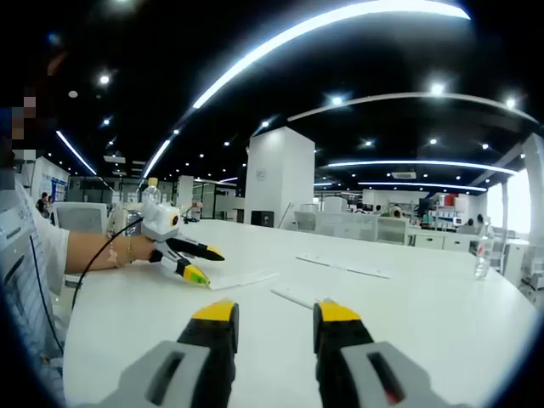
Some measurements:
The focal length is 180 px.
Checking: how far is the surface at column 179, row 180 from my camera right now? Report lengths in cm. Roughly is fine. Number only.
528
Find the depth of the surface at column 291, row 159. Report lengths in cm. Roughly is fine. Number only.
328
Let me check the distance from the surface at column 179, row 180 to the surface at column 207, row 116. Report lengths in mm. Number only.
2976
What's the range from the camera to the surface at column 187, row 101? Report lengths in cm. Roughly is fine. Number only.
239
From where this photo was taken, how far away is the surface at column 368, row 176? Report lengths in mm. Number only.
5144
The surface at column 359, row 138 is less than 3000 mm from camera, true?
no
